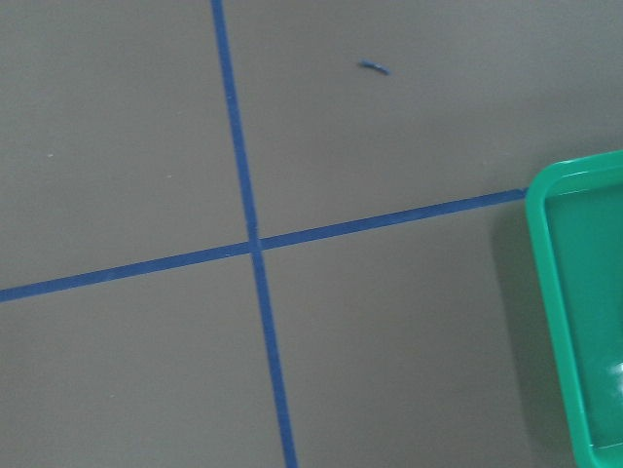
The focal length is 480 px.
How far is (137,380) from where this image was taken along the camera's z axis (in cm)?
39.2

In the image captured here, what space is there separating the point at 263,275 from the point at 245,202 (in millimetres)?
65

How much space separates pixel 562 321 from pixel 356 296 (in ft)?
0.540

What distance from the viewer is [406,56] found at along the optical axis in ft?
1.409

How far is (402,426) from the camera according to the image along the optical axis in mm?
393

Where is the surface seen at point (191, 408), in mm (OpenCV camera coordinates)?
(-134, 143, 391)

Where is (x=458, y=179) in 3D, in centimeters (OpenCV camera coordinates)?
(9.2, -4.7, 41.7)

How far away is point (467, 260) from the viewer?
0.409 metres

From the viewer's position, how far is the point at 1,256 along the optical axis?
39.9 cm

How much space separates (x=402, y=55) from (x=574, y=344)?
11.51 inches

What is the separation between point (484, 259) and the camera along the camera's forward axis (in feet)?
1.343

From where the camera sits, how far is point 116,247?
40.3 centimetres

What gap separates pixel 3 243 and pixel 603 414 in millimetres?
523

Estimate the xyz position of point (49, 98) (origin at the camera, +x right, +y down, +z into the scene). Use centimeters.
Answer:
(-26.8, -11.8, 41.5)

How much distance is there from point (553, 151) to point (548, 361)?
18.2 cm

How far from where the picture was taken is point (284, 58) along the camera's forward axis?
42.5 cm

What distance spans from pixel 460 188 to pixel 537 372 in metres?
0.169

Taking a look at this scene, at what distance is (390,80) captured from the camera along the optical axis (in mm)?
426
